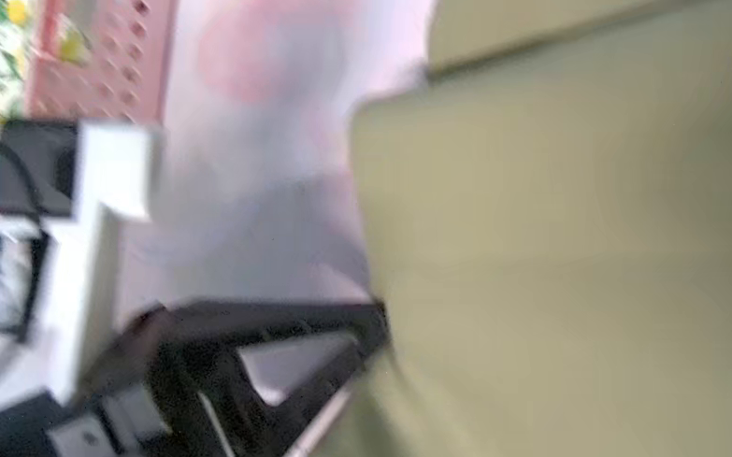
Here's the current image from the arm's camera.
I'm wondering how far the spot at pixel [432, 384] is from the spot at pixel [590, 401]. (in meters) Round it.
Answer:
~0.06 meters
What's the as-the-crow-flies distance from the spot at pixel [71, 23] to the spot at pixel [387, 77], in meters? Round it.
Answer:
~0.24 meters
Range to the spot at pixel [55, 100], in meters? Round it.
Answer:
~0.42 meters
Measure how far the spot at pixel [685, 454] and the spot at pixel [55, 100] are from each other. (in meters) Round it.
Answer:
~0.39 meters
Which lies at a shorter distance from the camera: the spot at pixel [570, 358] or the spot at pixel [685, 454]?
Answer:
the spot at pixel [685, 454]
